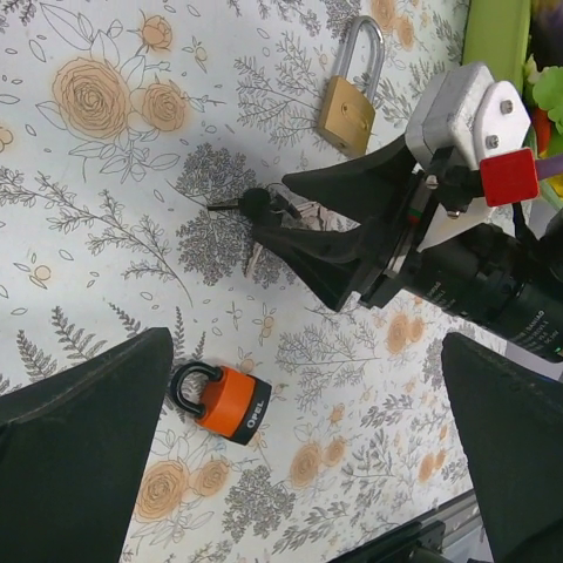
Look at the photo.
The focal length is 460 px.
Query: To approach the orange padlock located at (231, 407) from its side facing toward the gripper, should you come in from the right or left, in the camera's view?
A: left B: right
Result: B: right
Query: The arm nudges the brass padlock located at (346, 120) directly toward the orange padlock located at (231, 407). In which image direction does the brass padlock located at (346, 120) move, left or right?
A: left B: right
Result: A: left
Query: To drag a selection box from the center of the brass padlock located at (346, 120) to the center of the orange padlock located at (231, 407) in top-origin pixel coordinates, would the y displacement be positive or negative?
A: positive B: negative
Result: A: positive
